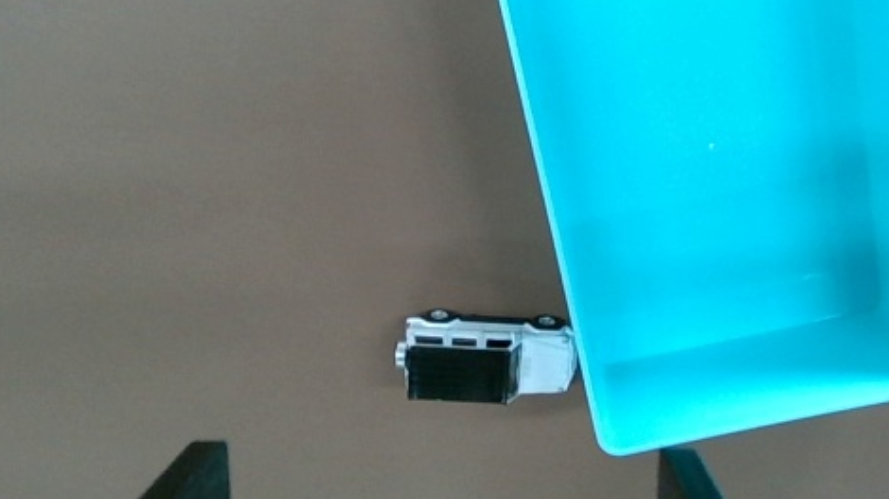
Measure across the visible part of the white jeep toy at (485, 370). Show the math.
True size ~ 6.2 cm
Endpoints: (484, 404), (489, 317)
Size in pixels = sqrt((489 - 484)**2 + (404 - 317)**2) = 87 px
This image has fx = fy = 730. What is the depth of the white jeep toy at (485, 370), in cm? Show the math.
Distance from the camera = focal length * true size / size in pixels = 730 * 6.2 / 87 = 52.0 cm
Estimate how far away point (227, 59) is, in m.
0.504
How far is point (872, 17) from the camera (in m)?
0.466
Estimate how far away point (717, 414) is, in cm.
47.4
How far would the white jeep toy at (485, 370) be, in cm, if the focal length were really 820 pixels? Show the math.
Distance from the camera = focal length * true size / size in pixels = 820 * 6.2 / 87 = 58.4 cm
